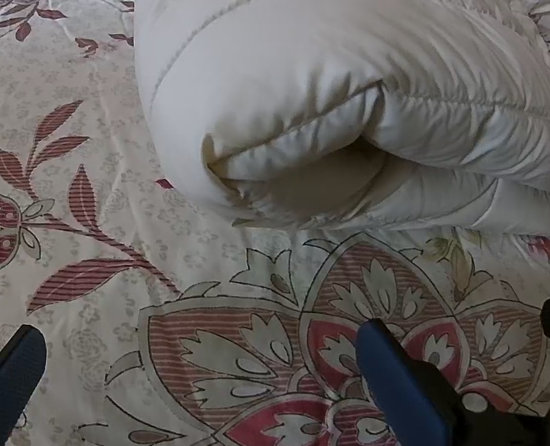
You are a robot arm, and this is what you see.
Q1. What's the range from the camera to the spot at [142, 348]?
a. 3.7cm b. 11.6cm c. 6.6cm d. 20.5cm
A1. b

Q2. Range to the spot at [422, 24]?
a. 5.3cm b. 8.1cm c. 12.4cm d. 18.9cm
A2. b

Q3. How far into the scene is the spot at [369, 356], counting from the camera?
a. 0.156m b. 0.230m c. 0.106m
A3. c

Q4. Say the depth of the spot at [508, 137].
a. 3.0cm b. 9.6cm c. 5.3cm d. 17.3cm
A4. b

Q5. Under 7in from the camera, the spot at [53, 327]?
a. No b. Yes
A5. b

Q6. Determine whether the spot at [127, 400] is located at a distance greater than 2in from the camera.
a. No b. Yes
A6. b

